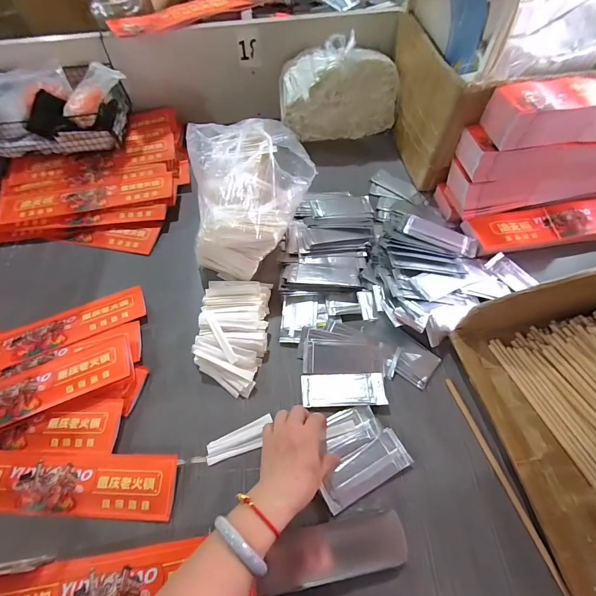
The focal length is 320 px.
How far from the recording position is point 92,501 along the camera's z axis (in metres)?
0.417

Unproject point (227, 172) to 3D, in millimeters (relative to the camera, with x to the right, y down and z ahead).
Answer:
(-102, -180, 464)

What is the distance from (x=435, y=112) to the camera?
0.562 meters

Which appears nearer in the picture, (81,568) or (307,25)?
(81,568)

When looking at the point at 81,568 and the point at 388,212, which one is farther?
the point at 388,212

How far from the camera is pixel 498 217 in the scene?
602mm

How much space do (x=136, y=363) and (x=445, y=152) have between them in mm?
647

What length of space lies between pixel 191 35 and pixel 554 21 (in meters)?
0.662

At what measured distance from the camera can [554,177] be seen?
22.74 inches

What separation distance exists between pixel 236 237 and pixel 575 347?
507mm

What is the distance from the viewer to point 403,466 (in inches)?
16.65

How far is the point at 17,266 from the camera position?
2.025ft

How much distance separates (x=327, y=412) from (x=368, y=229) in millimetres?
340

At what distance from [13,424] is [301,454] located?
41.0cm

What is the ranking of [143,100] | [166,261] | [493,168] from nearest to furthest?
[493,168]
[166,261]
[143,100]

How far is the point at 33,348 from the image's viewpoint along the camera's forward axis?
50.9 cm

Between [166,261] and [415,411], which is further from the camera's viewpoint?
[166,261]

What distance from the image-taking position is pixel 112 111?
64.7 cm

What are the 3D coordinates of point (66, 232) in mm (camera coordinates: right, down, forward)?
(-454, -129, 632)

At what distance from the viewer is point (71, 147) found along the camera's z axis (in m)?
0.662

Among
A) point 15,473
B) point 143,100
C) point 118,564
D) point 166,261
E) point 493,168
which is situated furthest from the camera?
point 143,100

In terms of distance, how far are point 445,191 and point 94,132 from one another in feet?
2.297

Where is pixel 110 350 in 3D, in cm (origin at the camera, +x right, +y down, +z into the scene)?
(-28.0, 7.9, 48.2)
